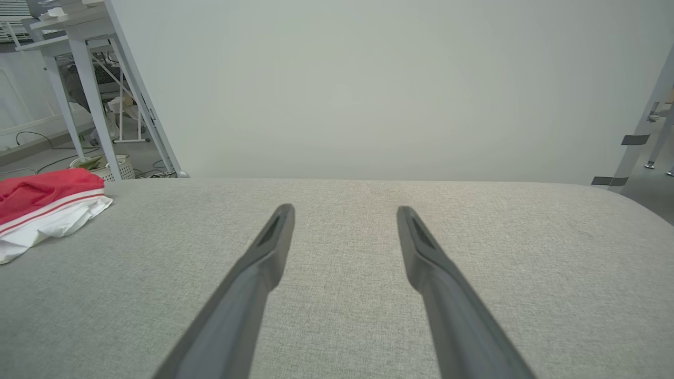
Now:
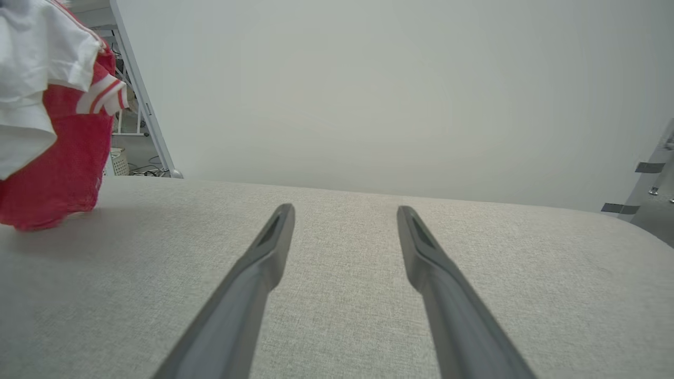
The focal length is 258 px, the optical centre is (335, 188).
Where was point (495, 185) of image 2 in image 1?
[488, 166]
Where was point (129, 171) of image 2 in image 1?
[135, 176]
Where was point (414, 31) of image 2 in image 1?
[402, 24]
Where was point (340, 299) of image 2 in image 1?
[346, 270]
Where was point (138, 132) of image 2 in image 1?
[139, 138]
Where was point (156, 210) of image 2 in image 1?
[173, 207]
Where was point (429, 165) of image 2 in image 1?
[425, 150]
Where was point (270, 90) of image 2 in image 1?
[269, 88]
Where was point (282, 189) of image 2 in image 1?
[287, 181]
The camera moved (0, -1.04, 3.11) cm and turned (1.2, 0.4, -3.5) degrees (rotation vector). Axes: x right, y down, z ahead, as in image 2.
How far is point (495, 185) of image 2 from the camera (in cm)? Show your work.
Same point in image 1: (488, 166)
Lens distortion: small
Without the rotation = (488, 166) rotated by (-1.2, -0.4, 3.5) degrees = (486, 181)
Parallax in x = 486 - 495 = -9 px, too small to triangulate
Estimated depth: about 55.0 cm
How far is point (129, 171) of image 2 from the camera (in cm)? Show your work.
Same point in image 1: (135, 176)
Lens distortion: small
Without the rotation = (135, 176) rotated by (-1.2, -0.4, 3.5) degrees = (133, 169)
Parallax in x = 133 - 129 = 4 px, too small to triangulate
Estimated depth: about 145.2 cm
